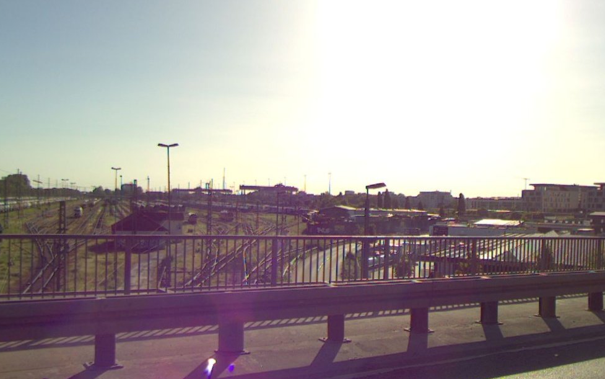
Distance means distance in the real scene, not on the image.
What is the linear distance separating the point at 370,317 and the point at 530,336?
2.01 metres

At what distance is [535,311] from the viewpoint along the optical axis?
358 inches

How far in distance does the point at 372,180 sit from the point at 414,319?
1685cm

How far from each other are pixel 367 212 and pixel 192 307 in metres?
18.8

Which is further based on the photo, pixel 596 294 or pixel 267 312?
pixel 596 294

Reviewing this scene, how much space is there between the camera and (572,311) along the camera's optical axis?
9.24 metres

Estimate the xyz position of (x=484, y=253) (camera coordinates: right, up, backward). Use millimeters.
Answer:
(3778, -1278, -12669)

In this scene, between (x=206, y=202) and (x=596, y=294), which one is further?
(x=206, y=202)

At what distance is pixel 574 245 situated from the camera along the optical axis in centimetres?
1456

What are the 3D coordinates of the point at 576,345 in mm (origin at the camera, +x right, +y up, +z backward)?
(3368, -1840, -7466)

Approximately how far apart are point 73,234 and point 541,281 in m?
6.61

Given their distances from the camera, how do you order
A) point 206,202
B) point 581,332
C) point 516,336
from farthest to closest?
point 206,202, point 581,332, point 516,336

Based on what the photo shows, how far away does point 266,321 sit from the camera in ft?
24.9

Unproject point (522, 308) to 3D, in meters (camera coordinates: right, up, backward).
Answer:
(3.36, -1.75, -9.31)

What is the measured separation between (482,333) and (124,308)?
4493 millimetres

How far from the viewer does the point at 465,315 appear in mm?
8606

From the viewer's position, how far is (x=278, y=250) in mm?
9764

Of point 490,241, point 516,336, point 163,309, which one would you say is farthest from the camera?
point 490,241

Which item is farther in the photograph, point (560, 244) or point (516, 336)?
point (560, 244)

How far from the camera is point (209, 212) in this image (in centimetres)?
6018

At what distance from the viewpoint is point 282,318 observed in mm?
7823

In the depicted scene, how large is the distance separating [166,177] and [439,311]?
26.2 meters

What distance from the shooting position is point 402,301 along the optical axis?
23.8 ft
